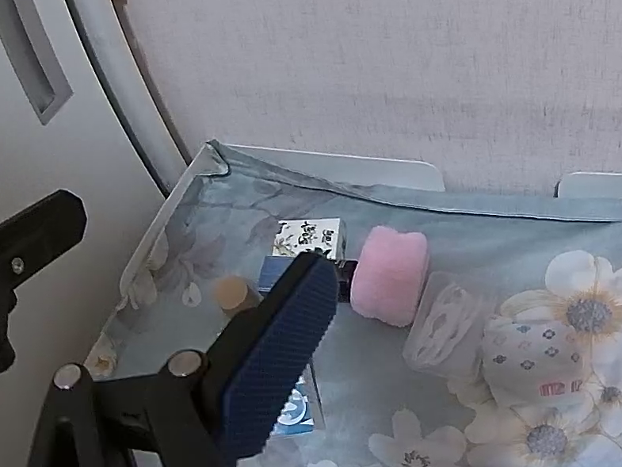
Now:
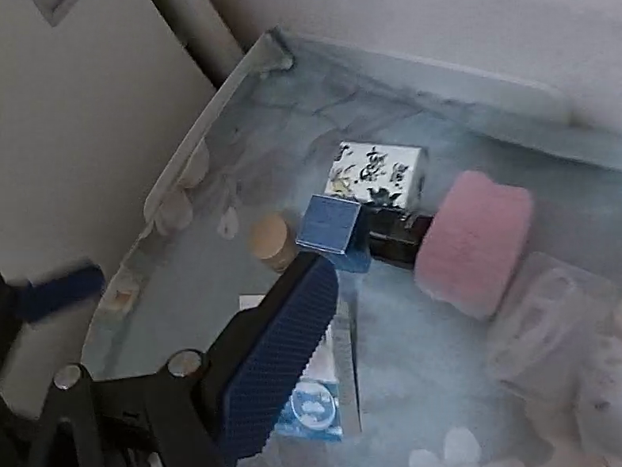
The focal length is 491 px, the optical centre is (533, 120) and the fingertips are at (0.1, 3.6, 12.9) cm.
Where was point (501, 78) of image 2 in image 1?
[392, 160]
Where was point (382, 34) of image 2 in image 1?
[301, 136]
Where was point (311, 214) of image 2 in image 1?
[267, 269]
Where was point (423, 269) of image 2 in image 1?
[356, 297]
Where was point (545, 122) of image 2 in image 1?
[427, 189]
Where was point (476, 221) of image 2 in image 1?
[390, 258]
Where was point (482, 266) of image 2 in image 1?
[399, 289]
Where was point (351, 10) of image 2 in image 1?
[277, 119]
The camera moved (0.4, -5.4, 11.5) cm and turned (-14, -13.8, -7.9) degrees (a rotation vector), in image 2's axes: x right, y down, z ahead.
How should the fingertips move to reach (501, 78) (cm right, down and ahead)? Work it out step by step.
In image 1: (392, 160)
Lens distortion: small
With the camera's turn undone = (392, 160) rotated by (14, 13.8, 7.9) degrees = (517, 28)
Shift in y = 28 - 78 = -50 px
Pixels from centre = 28 - 120 = -92 px
Depth = (focal length * move down - pixels from centre * move ahead) / shift = (491 * (-5.4) - (-92) * 11.5) / (-50) = (-2651.4 - (-1058)) / (-50) = -1593.4 / (-50) = 31.9 cm
Right of the camera = (x - centre x) * depth / focal length = (501 - 533) * 31.9 / 491 = -2.1 cm
Down from the camera = (y - centre y) * depth / focal length = (78 - 120) * 31.9 / 491 = -2.7 cm
Offset = (right, down, depth) - fingertips = (-2.1, -2.7, 31.9) - (0.1, 3.6, 12.9) = (-2.2, -6.3, 19.0) cm
Is that point where the fingertips would close? no
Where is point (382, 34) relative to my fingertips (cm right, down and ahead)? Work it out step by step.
In image 1: (301, 136)
Lens distortion: too large to triangulate
Depth: about 32.5 cm
Right of the camera: about -10.5 cm
Down from the camera: about -6.0 cm
Offset = (right, down, depth) - fingertips = (-10.5, -6.0, 32.5) - (0.1, 3.6, 12.9) = (-10.6, -9.6, 19.6) cm
Is that point where the fingertips would close? no
